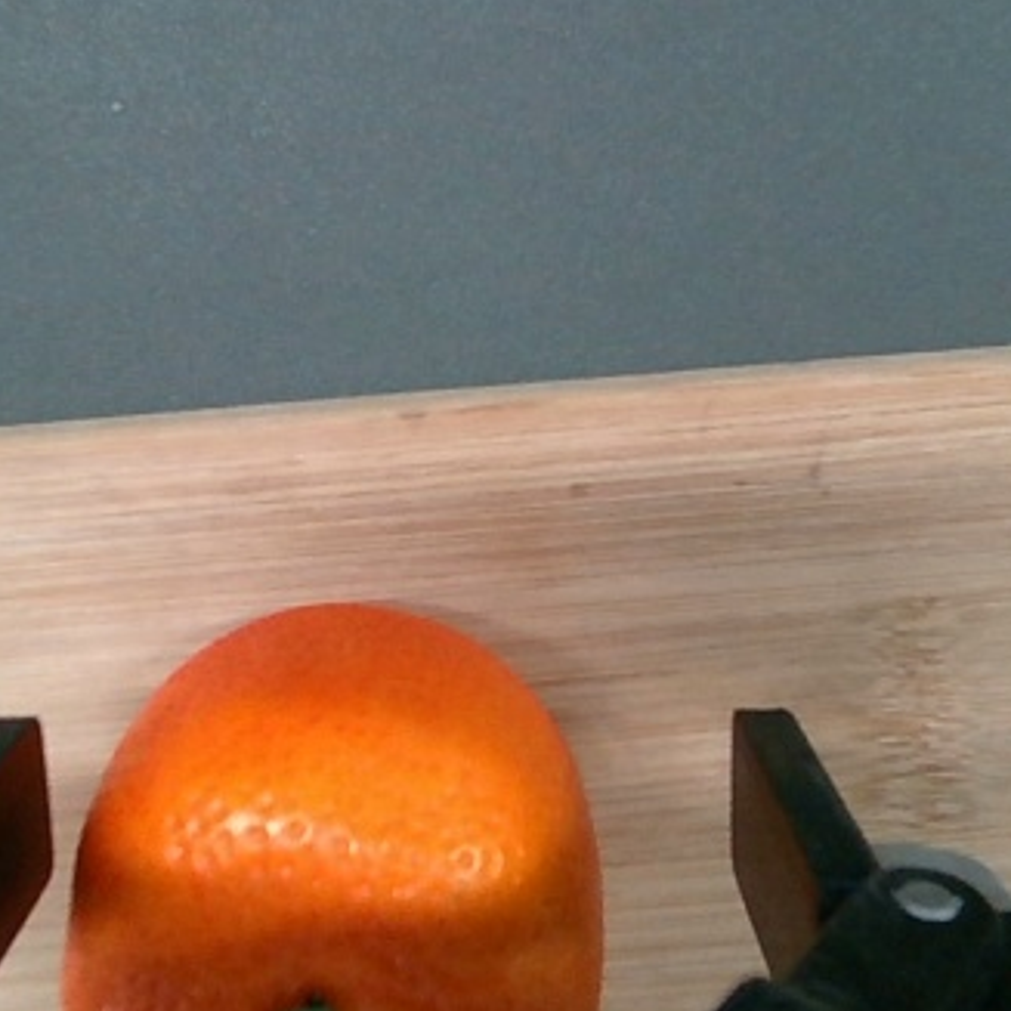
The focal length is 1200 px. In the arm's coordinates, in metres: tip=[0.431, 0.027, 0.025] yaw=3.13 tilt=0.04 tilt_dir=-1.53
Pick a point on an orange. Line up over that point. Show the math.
Orange: at (341, 851)
Where the gripper would land: (395, 794)
Error right in the picture ≈ -0.004 m
Error up in the picture ≈ 0.007 m (measured in the arm's xy plane; from this camera angle, the point appears below the landing spot)
Picture right, in the arm's axes = (cos(yaw), sin(yaw)) = (cos(3.13), sin(3.13)) = (-1.000, 0.012)
Picture up, in the arm's axes = (-sin(yaw), cos(yaw)) = (-0.012, -1.000)
Move = error right * picture right + error up * picture up = -0.004 * (-1.000, 0.012) + 0.007 * (-0.012, -1.000) = (0.004, -0.007) m
Target = tip + move = (0.431, 0.027) + (0.004, -0.007) = (0.435, 0.020) m
Distance to move = sqrt(0.004^2 + (-0.007)^2) = 0.008 m
Lined up before the move (within 0.02 m)? 0.008 < 0.02, so yes
